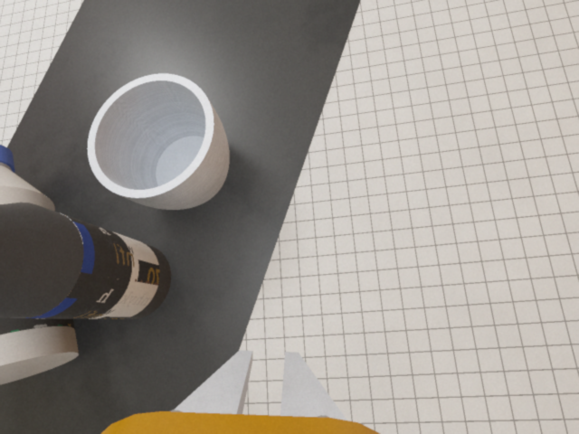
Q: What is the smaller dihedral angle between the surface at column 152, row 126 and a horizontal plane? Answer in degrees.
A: 77°.
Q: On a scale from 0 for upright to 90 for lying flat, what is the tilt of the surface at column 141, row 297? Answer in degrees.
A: 0°.
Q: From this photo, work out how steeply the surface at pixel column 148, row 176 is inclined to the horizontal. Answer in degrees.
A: 69°.
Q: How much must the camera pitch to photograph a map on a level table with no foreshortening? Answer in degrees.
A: 18°.
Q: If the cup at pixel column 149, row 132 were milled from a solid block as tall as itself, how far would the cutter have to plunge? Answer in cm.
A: 5.2 centimeters.
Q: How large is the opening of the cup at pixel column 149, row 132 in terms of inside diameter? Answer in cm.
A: 6.8 centimeters.
